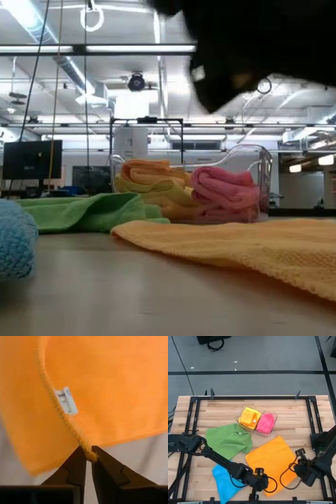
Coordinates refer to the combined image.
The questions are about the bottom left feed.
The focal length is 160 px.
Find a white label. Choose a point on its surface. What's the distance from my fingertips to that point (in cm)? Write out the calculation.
Where the fingertips would meet: pixel (90, 451), depth ~ 10.9 cm
White label: pixel (66, 401), depth ~ 16.3 cm
Forward = object depth - fingertip depth = 16.3 - 10.9 = 5.4 cm
Right of the fingertips ~ -2.0 cm
Down from the fingertips ~ -4.2 cm
Distance = sqrt(forward**2 + right**2 + down**2) = sqrt(5.4**2 + (-2.0)**2 + (-4.2)**2) = 7.1 cm
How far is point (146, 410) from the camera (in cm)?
19.6
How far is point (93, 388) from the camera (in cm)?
17.1
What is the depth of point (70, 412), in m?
0.165
